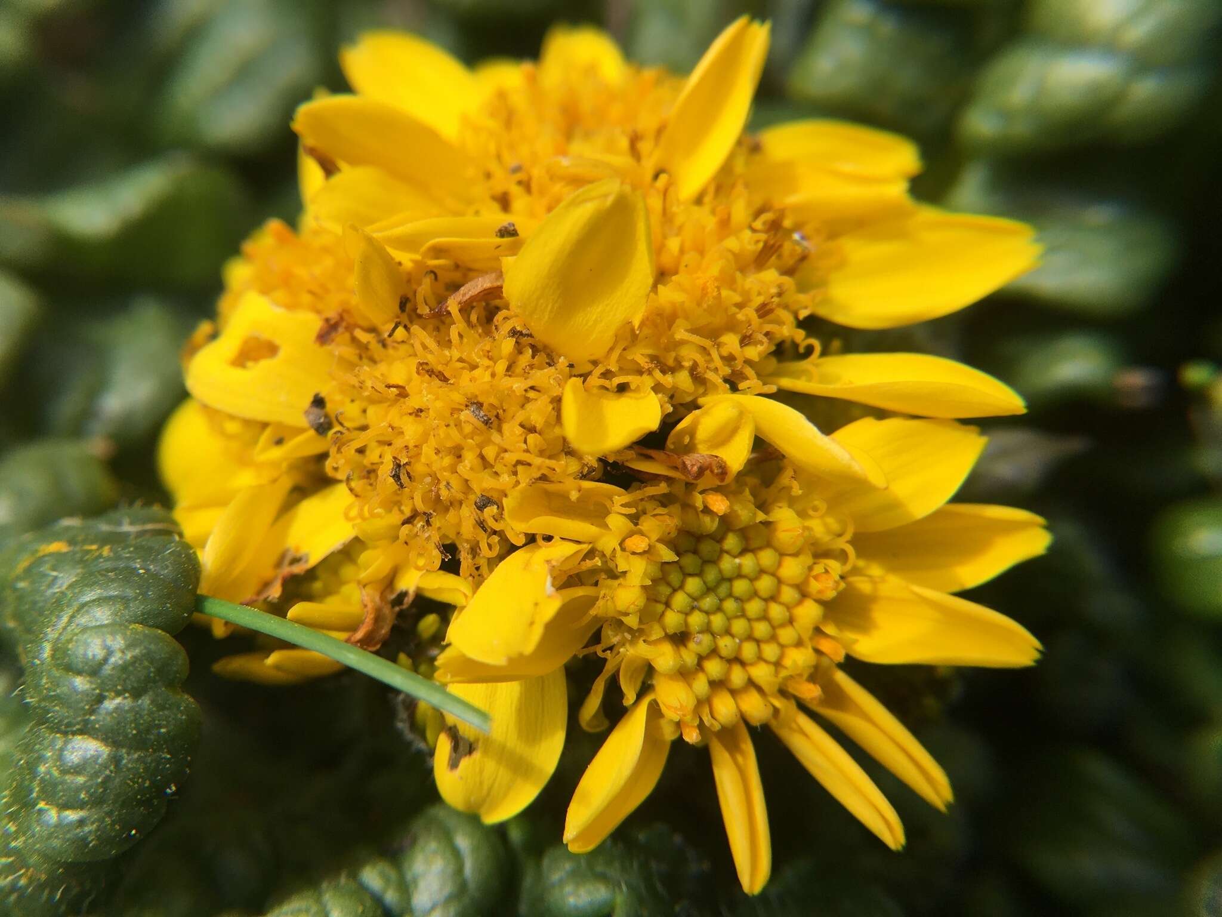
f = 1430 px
Calculate the distance from pixel column 1086, row 219 to the yellow flower head seen at column 607, row 421. A rough figure will do.
41 mm

What depth would a depth sensor at the camera report for the thin green needle seen at column 347, row 657? A rough figure will do.
57 mm

The thin green needle seen at column 347, row 657 to the yellow petal seen at column 902, row 383, how far? A rough figure will do.
25 mm

Pixel column 913, row 505 from pixel column 260, row 507, distance? A rough figure will do.
28 mm

Camera distance of the yellow petal seen at column 902, row 383? A rough figure will do.
59 mm

From where this photo was taken, how far away is the yellow flower head seen at column 607, row 421? A rough figure will do.
57 mm

